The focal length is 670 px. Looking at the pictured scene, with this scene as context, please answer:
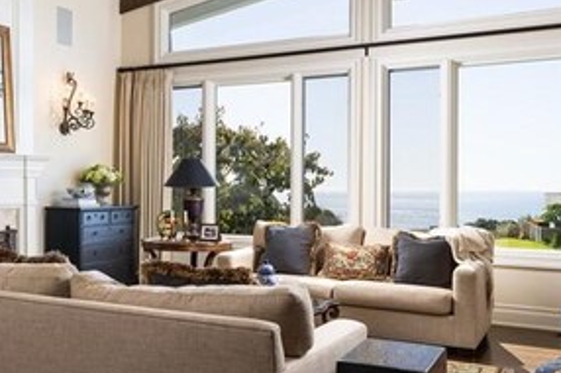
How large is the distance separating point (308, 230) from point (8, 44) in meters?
3.16

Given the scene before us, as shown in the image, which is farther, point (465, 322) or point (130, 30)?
point (130, 30)

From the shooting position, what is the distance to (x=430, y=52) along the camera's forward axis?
631 cm

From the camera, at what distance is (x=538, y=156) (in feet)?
20.1

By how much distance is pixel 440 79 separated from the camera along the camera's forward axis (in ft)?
20.8

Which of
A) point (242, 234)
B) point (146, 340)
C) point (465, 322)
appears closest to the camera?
point (146, 340)

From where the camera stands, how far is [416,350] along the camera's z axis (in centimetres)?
259

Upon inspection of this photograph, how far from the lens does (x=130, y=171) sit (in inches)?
293

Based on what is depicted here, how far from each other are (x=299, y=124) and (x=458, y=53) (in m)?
1.62

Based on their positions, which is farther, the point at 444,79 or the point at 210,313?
the point at 444,79

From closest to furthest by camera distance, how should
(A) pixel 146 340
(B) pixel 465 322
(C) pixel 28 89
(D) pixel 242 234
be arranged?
(A) pixel 146 340 < (B) pixel 465 322 < (C) pixel 28 89 < (D) pixel 242 234

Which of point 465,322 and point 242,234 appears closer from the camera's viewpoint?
point 465,322

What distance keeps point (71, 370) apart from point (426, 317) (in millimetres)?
3203

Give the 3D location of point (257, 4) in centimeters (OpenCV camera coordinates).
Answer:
(-26, -192, 713)

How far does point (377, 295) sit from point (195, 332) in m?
3.10

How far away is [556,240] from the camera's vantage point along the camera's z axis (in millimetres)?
6060

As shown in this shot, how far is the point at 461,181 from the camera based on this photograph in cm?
636

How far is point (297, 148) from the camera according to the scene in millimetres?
6933

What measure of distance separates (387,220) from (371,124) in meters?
0.92

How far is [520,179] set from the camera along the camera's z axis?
618cm

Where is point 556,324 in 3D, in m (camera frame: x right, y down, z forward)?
(2.23, 1.14, 5.95)

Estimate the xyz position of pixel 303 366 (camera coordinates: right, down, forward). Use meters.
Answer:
(0.07, 0.59, 2.24)

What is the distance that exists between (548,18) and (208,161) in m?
3.43
